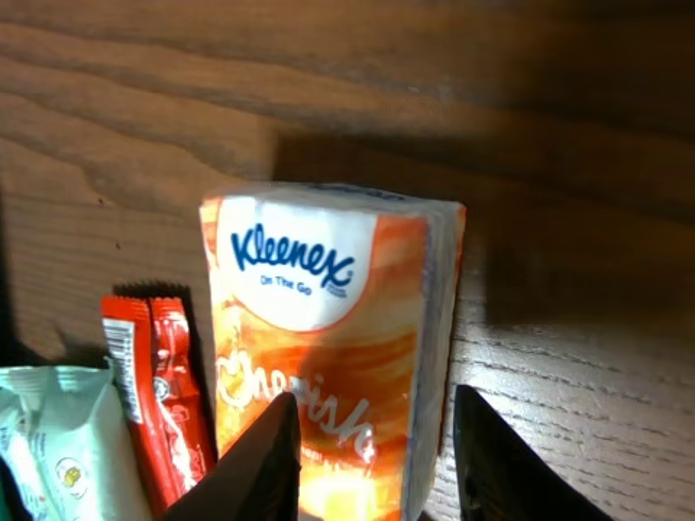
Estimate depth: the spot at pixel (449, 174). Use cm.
10.3
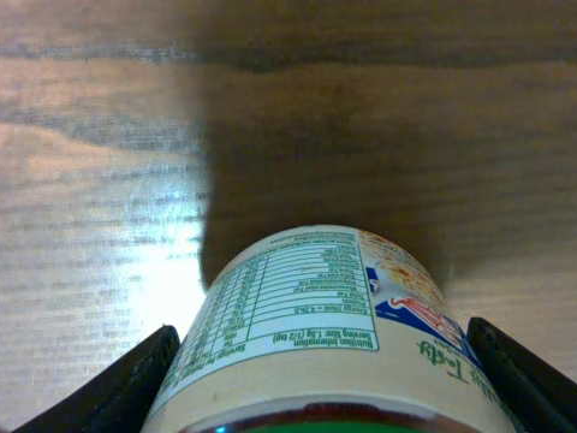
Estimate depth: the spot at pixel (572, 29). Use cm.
8.3
